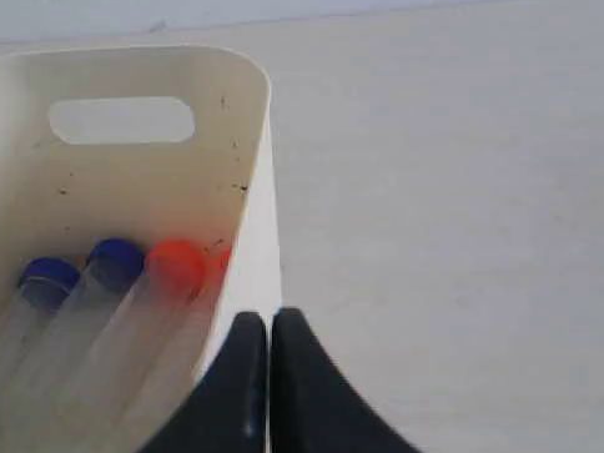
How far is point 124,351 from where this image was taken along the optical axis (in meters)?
0.33

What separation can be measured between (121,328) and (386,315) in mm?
144

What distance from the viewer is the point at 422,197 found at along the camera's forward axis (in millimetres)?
400

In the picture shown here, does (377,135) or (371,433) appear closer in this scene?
(371,433)

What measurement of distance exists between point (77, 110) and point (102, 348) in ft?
0.92

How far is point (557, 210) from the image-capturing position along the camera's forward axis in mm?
381

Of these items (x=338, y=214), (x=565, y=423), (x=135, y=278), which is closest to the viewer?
(x=565, y=423)

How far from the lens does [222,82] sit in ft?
0.92

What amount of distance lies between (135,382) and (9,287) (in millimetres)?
96

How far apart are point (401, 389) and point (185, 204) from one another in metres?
0.15

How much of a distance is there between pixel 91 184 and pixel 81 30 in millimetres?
398

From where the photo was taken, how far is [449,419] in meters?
0.29

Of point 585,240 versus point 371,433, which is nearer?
point 371,433

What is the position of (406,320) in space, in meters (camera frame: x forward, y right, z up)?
(0.329, 0.054, -0.048)

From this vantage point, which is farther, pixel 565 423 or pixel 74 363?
pixel 74 363

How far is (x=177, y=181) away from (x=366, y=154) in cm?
16.4

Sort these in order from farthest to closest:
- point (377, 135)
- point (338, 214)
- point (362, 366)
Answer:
point (377, 135)
point (338, 214)
point (362, 366)

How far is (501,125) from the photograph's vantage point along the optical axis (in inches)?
17.81

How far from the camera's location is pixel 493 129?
0.45 meters

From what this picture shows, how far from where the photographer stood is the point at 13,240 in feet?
1.11

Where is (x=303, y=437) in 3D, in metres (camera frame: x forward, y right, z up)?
(0.077, 0.000, -0.026)

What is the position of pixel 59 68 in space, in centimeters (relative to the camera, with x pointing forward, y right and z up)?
(29.1, -11.8, 7.7)

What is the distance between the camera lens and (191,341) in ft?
1.08
